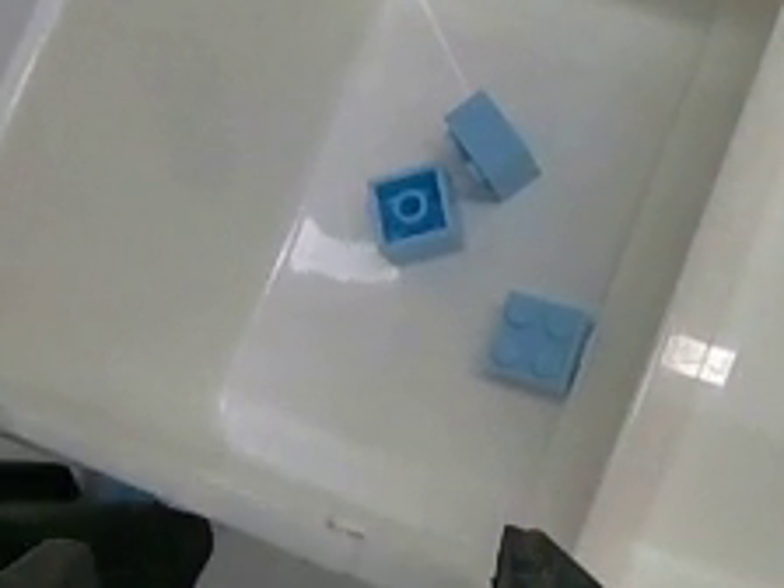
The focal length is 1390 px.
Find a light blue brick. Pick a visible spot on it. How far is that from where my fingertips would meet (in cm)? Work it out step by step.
Where the fingertips would meet: pixel (294, 567), depth ≈ 14.9 cm
Light blue brick: pixel (418, 218), depth ≈ 27.5 cm
Forward = object depth − fingertip depth = 27.5 − 14.9 = 12.6 cm
Right of the fingertips ≈ 2.0 cm
Down from the fingertips ≈ -5.3 cm
Straight-line distance = √(forward² + right² + down²) = √(12.6² + 2.0² + (-5.3)²) = 13.8 cm
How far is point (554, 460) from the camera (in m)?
0.27
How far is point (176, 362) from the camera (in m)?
0.28
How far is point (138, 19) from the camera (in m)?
0.23
